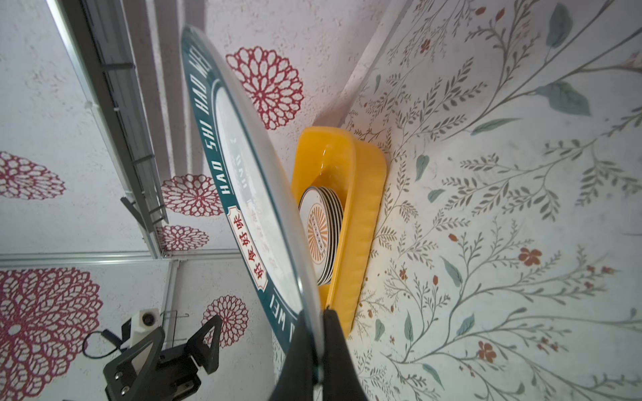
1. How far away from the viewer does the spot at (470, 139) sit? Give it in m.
0.226 metres
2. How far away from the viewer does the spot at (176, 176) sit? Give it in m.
0.575 metres
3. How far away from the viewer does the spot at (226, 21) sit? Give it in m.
0.337 metres
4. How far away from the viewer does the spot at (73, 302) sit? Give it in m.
0.729 metres
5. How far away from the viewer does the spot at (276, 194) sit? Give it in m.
0.071 metres
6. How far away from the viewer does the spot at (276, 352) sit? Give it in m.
0.791 metres
